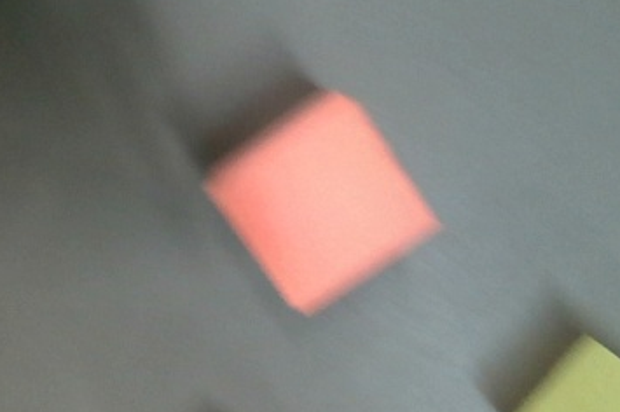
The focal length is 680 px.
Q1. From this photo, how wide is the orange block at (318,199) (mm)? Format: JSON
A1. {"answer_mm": 63}

